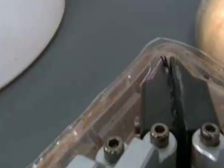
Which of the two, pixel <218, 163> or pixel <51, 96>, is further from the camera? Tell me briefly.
Pixel <51, 96> is the more distant one.
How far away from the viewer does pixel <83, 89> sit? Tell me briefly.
192 millimetres from the camera.
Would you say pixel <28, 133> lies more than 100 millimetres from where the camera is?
Yep
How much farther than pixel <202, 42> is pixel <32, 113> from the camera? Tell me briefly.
Looks like 33 millimetres.
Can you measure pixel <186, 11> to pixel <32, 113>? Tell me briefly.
Close to 158 millimetres.
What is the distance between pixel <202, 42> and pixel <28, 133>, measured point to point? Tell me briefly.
134 millimetres or so.
